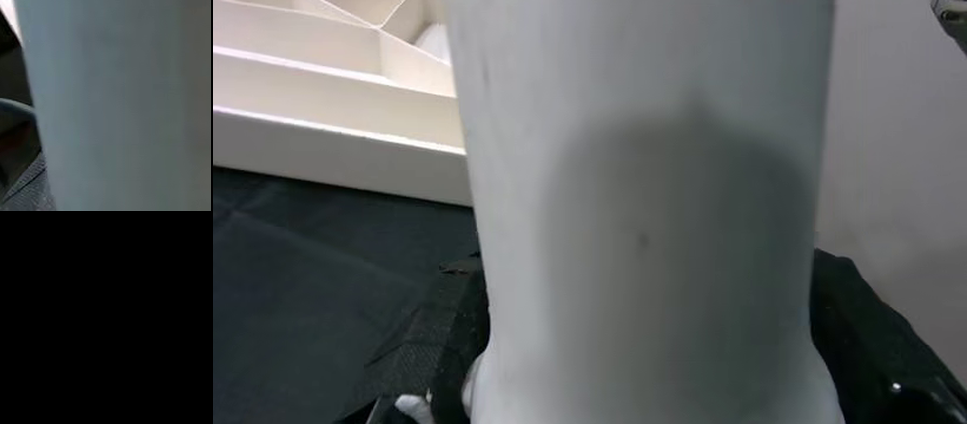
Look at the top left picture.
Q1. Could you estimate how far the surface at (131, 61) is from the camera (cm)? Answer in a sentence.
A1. The range from the camera to the surface at (131, 61) is 4.7 centimeters.

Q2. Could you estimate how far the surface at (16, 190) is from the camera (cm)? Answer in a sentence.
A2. The range from the camera to the surface at (16, 190) is 7.9 centimeters.

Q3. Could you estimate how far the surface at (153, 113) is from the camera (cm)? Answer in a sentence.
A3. The range from the camera to the surface at (153, 113) is 4.9 centimeters.

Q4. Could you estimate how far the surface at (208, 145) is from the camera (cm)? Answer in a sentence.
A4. The range from the camera to the surface at (208, 145) is 4.9 centimeters.

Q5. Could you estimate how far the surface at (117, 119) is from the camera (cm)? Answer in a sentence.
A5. The range from the camera to the surface at (117, 119) is 5.1 centimeters.

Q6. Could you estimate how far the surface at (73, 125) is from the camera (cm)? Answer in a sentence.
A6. The range from the camera to the surface at (73, 125) is 5.5 centimeters.

